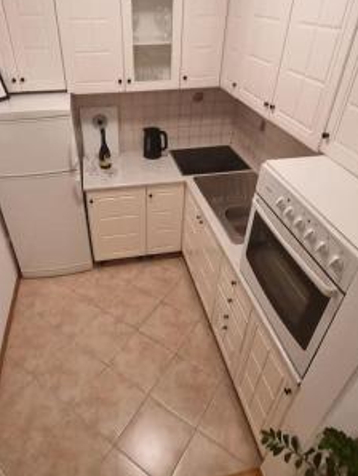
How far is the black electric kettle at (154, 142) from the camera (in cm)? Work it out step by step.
Opposite edges: (152, 126), (152, 159)
Actual size ≈ 26.1 cm
Size in the image = 159 - 126 = 33 px
Focal length ≈ 330 px
Depth = focal length × actual size / size in the image = 330 × 26.1 / 33 = 261.0 cm
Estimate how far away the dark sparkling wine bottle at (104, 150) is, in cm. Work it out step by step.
Opposite edges: (101, 127), (106, 169)
Actual size ≈ 31.8 cm
Size in the image = √((106 - 101)² + (169 - 127)²) = 42 px
Depth = focal length × actual size / size in the image = 330 × 31.8 / 42 = 249.9 cm
